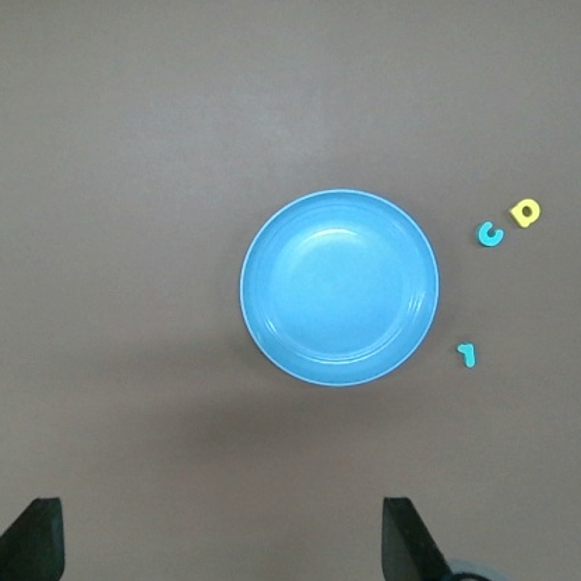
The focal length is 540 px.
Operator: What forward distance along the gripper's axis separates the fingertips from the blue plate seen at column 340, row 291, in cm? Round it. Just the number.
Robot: 40
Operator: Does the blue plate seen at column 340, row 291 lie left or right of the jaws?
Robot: right
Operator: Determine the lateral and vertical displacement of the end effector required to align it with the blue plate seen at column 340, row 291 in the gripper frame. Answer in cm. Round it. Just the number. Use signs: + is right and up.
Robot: 9, 4
